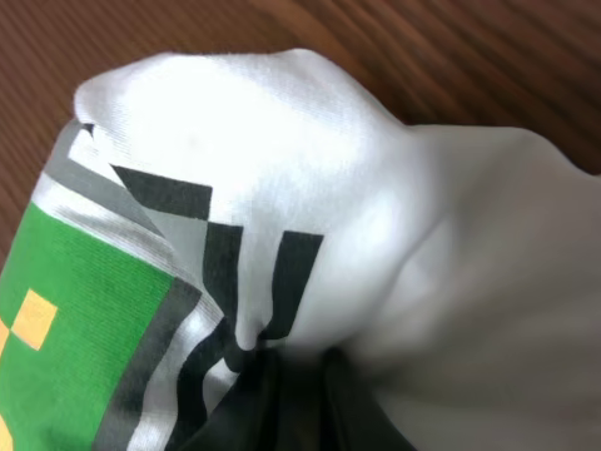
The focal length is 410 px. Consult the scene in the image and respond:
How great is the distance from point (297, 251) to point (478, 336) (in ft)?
0.179

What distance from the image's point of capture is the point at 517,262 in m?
0.109

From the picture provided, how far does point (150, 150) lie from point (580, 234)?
11.2 cm

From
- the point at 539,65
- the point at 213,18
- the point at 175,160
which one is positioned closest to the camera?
the point at 175,160

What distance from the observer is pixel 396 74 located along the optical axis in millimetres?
134

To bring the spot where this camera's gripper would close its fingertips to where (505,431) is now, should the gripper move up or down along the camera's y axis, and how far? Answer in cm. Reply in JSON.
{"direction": "down", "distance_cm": 1.9}

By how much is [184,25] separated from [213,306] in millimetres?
111

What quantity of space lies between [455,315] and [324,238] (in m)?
0.042

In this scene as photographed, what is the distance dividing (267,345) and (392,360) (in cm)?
3.5

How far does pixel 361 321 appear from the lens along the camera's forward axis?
104 millimetres

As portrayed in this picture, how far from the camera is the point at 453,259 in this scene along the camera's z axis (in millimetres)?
109

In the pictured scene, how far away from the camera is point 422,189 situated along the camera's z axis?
10.3cm

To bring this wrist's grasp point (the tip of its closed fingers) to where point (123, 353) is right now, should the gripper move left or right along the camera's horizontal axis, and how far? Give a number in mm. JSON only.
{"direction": "left", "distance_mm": 39}

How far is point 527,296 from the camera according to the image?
108 millimetres

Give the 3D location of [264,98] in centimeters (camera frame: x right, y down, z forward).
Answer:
(-0.8, -2.9, 9.4)

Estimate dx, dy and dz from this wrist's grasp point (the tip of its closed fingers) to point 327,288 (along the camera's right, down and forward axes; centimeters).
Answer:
(0.9, -1.9, 0.4)

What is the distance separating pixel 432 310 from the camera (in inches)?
4.24

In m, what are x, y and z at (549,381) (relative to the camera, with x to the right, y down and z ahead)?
(0.064, 0.040, 0.105)

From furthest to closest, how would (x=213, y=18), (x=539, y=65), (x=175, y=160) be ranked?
(x=213, y=18) → (x=539, y=65) → (x=175, y=160)

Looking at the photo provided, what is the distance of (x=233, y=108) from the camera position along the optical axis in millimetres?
94

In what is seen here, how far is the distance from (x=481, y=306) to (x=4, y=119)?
7.07 inches

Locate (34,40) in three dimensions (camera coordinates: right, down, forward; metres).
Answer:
(-0.107, -0.075, 0.161)

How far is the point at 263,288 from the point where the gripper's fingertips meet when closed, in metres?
0.020

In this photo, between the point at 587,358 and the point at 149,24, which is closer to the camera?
the point at 587,358

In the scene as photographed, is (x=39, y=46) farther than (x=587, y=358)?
Yes

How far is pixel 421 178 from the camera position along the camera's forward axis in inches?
4.05

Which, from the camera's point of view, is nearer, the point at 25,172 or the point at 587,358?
the point at 587,358
